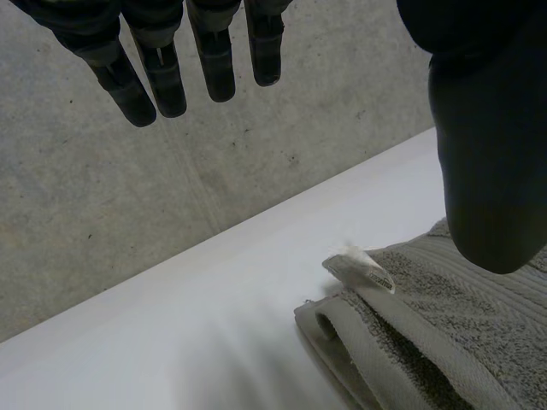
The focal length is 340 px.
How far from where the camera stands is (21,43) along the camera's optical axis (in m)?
0.520

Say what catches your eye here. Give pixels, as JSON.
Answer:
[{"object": "label", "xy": [359, 266]}, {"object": "towel", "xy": [461, 342]}]

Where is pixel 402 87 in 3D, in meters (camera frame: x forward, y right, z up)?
(0.836, 0.322, 0.302)

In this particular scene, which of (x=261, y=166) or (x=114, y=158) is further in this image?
(x=261, y=166)

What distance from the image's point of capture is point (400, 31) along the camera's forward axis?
820 mm

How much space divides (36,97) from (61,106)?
1.43 inches

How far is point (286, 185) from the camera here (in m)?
0.728

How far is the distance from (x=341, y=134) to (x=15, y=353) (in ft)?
2.351

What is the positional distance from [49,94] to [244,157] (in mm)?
346

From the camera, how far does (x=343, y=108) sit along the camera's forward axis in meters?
0.770

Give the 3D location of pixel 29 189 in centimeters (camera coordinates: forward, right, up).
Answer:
(54.1, -39.8, 3.0)

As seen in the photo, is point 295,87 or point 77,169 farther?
point 295,87

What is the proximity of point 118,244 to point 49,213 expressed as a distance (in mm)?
120

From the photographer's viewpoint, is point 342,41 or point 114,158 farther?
point 342,41

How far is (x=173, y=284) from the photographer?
1.650 feet

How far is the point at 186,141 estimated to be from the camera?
0.635 metres

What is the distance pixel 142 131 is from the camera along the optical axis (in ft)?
1.974

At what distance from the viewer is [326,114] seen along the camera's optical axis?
29.66 inches
